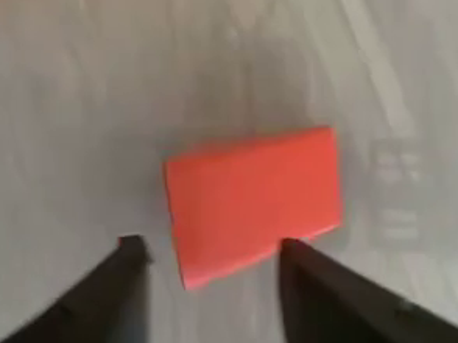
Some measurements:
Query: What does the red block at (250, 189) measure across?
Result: 3.0 centimeters
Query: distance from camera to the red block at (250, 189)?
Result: 12.7 centimeters
